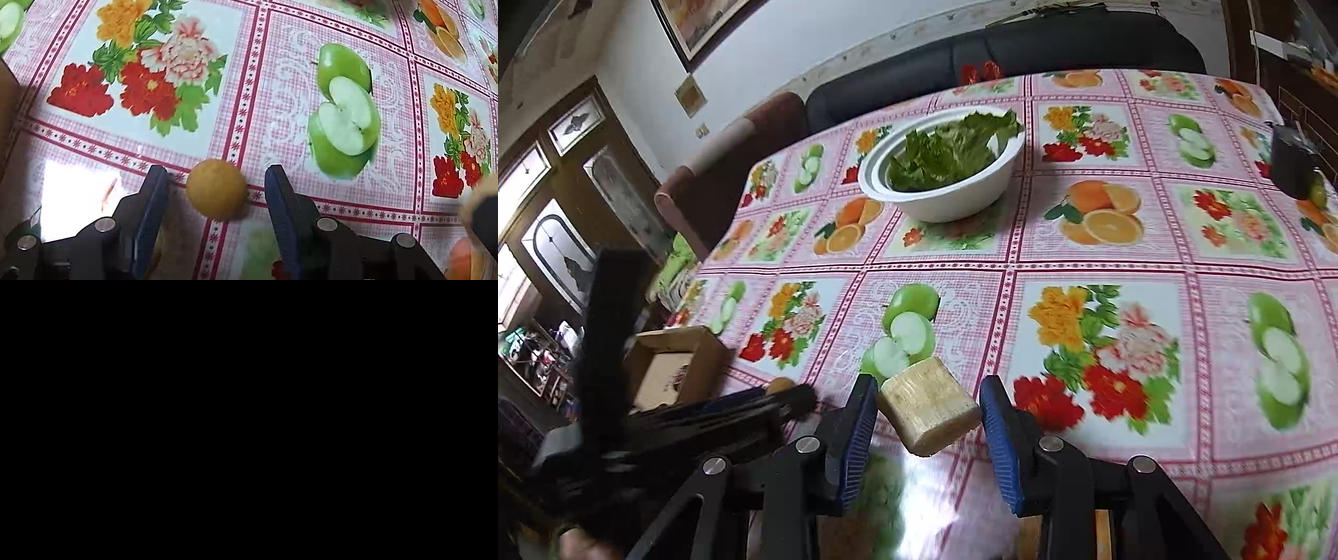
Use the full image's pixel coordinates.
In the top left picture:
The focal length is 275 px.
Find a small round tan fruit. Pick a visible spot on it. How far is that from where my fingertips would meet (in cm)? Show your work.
Where the fingertips would meet: pixel (215, 172), depth ~ 13.1 cm
Small round tan fruit: pixel (215, 194), depth ~ 10.8 cm
Ahead = object depth - fingertip depth = 10.8 - 13.1 = -2.3 cm
Right of the fingertips ~ 0.0 cm
Down from the fingertips ~ 0.3 cm
Total distance = sqrt(ahead**2 + right**2 + down**2) = sqrt((-2.3)**2 + 0.0**2 + 0.3**2) = 2.3 cm
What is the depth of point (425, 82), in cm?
16.7
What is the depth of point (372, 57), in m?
0.17
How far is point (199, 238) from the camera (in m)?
0.12
